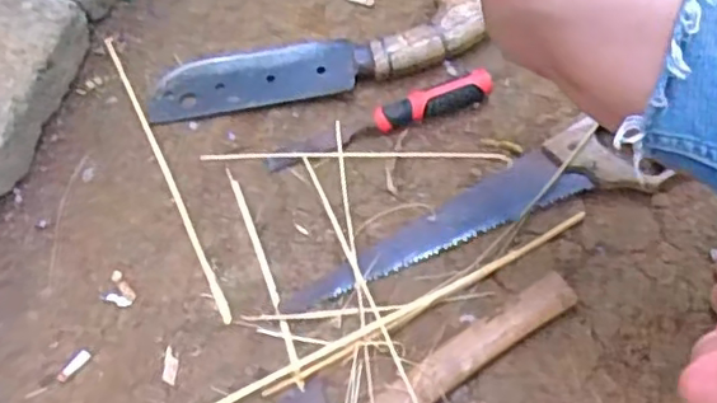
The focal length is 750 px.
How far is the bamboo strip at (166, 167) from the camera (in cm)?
74.6
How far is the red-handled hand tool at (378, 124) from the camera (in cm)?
75.3
